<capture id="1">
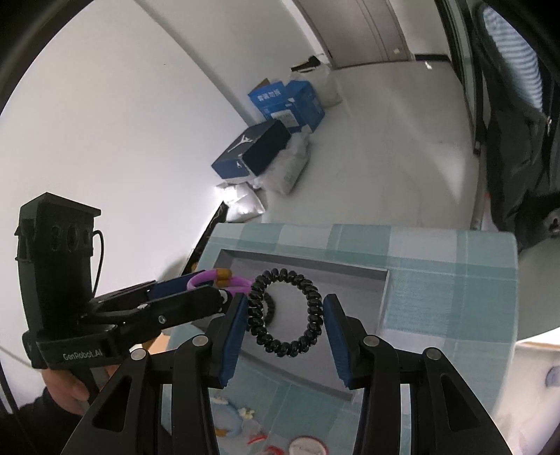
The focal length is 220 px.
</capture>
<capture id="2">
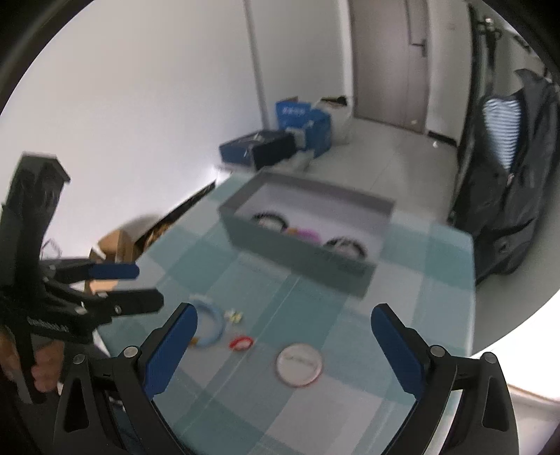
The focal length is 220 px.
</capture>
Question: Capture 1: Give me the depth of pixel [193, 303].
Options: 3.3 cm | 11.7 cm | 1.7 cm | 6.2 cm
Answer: 11.7 cm

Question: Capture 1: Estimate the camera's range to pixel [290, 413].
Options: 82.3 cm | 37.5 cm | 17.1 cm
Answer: 17.1 cm

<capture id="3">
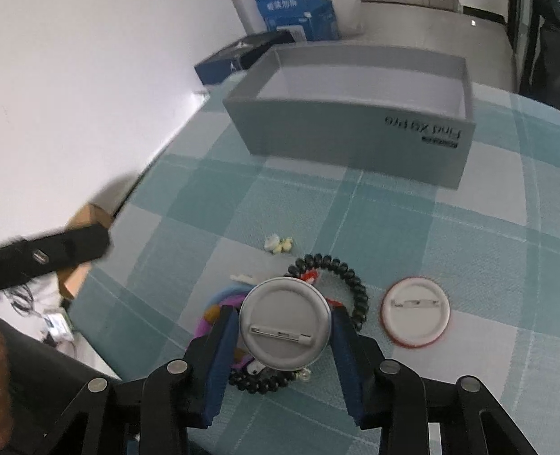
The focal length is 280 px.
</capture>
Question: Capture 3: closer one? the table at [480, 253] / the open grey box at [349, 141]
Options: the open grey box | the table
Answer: the table

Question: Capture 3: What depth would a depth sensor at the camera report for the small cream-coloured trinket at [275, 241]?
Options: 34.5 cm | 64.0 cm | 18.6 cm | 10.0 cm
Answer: 18.6 cm

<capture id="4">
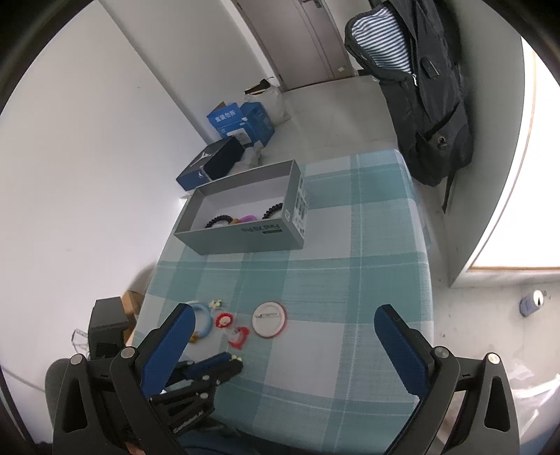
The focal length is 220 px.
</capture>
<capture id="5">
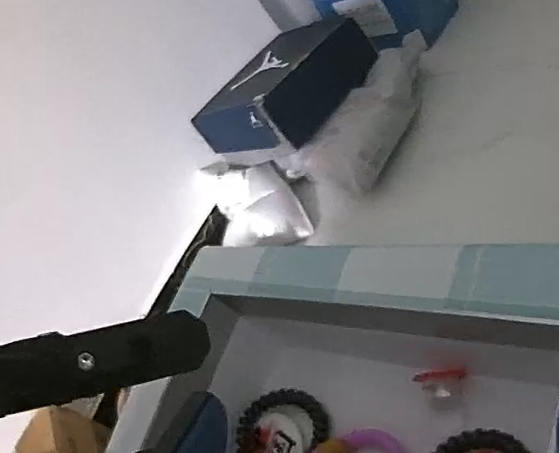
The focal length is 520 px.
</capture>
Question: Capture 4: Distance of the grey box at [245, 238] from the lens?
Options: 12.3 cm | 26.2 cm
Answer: 26.2 cm

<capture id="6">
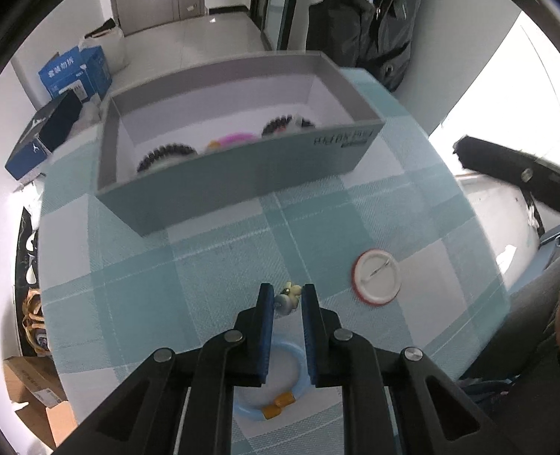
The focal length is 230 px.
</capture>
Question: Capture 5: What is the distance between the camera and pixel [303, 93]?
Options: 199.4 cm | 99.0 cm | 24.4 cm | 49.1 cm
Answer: 99.0 cm

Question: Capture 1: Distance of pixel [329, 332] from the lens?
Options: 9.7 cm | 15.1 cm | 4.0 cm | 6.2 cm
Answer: 9.7 cm

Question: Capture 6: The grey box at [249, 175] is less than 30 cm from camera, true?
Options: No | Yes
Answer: Yes

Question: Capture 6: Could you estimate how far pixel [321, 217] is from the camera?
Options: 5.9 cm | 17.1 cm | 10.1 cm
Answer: 17.1 cm

